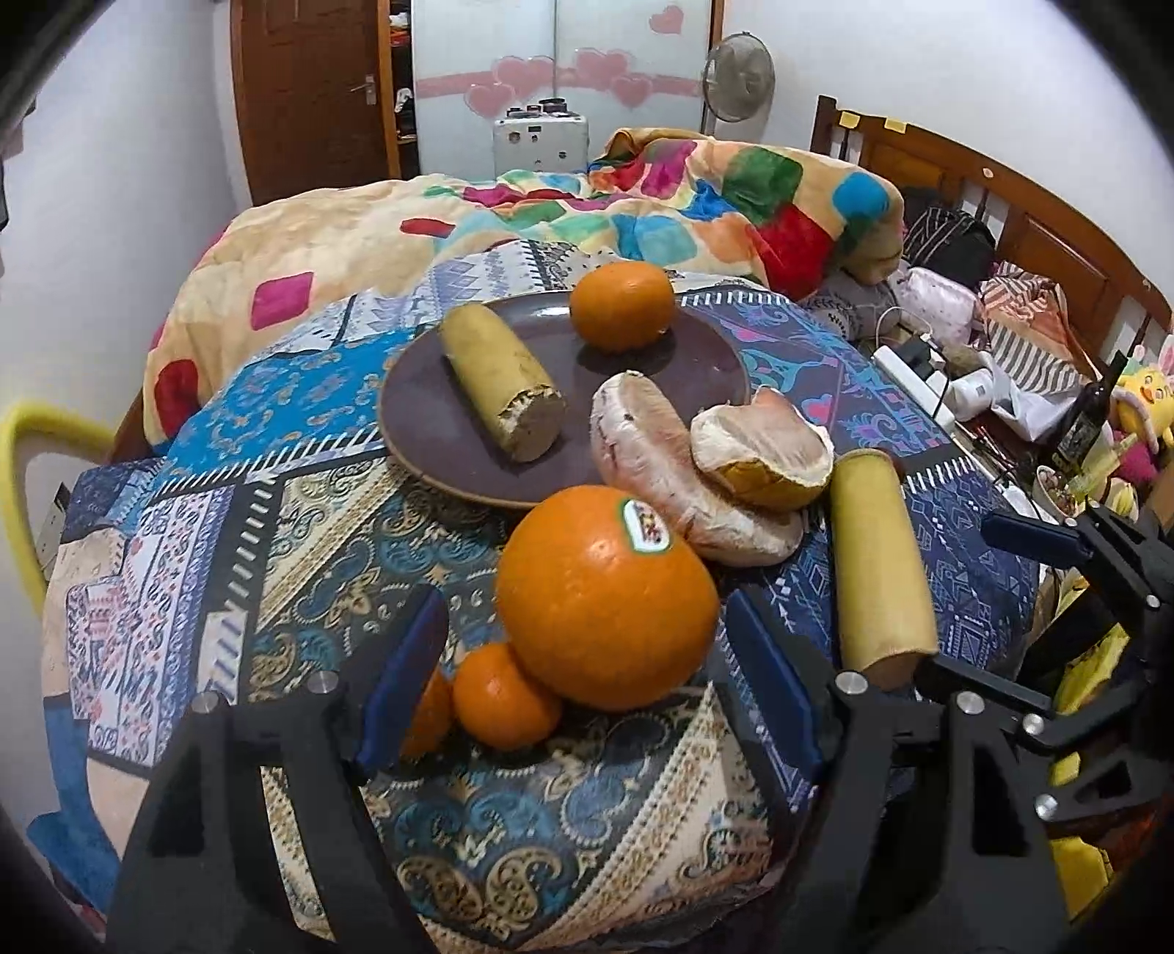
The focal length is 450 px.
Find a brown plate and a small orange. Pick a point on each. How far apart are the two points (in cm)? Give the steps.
Brown plate: at (430, 422), depth ≈ 21.4 cm
Small orange: at (621, 306), depth ≈ 23.4 cm
Difference in the image plane ≈ 11.7 cm
Depth difference = 23.4 − 21.4 = 2.0 cm
Straight-line distance = √(difference in the image plane² + depth difference²) = √(11.7² + 2.0²) = 11.9 cm
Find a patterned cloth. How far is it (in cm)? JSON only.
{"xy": [772, 216], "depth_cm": 60.1}
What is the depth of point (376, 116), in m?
1.617
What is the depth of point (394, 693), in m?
0.073
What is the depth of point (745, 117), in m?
1.350
